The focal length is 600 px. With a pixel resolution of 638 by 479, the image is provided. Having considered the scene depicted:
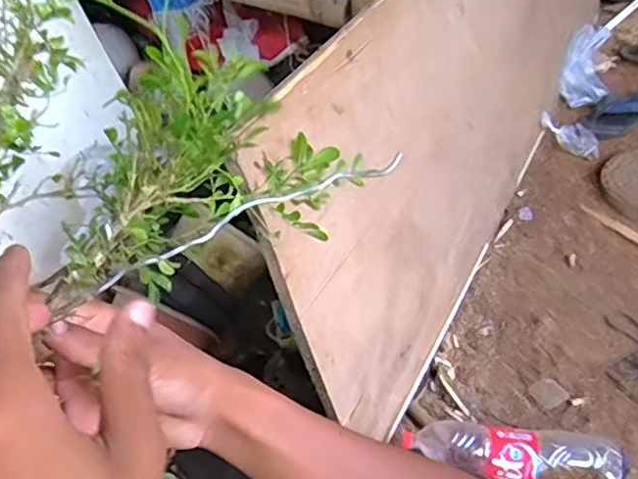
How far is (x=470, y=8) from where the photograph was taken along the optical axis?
3.342ft

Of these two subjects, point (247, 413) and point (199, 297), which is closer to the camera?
point (247, 413)

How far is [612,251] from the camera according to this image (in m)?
1.204

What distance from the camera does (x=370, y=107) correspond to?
2.498 feet

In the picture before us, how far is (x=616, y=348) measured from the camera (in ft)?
3.414

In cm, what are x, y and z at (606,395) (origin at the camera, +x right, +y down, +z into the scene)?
(48.0, 26.0, 98.3)

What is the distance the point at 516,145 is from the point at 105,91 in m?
0.958

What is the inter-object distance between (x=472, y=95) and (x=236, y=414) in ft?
2.939

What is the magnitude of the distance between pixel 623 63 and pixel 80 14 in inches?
57.74

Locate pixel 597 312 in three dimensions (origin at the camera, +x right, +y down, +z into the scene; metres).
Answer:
(0.517, 0.136, 1.100)

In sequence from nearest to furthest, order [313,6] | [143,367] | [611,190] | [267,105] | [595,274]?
1. [143,367]
2. [267,105]
3. [313,6]
4. [595,274]
5. [611,190]

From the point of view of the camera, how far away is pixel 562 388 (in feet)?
3.330

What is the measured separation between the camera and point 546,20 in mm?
1522

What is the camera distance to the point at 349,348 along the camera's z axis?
800 mm

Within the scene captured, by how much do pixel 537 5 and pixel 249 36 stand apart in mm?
691

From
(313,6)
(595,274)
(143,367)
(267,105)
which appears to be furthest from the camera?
(595,274)

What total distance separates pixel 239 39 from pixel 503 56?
0.641m

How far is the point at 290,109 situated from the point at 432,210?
433 millimetres

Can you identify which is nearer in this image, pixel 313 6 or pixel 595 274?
pixel 313 6

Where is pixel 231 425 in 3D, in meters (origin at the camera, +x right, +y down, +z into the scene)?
(-0.052, 0.111, 0.354)

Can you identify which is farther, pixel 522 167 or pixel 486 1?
pixel 522 167

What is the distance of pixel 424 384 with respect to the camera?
1063mm

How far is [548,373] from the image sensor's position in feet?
3.404
